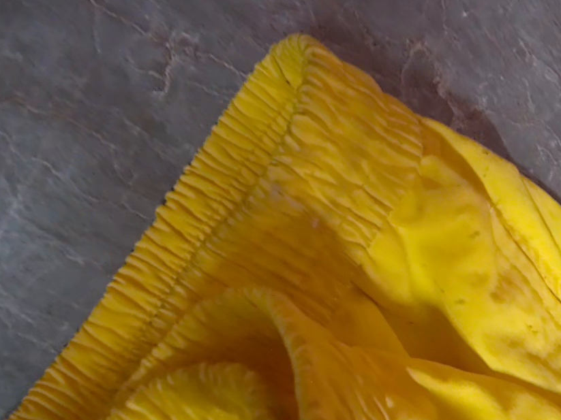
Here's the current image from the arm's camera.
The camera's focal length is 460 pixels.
the spot at (527, 71) camera distance: 0.196m.
the spot at (399, 278) distance from viewpoint: 0.168m.
closer: the spot at (526, 397) or the spot at (31, 334): The spot at (31, 334).
the spot at (89, 356) z-depth: 0.141m.
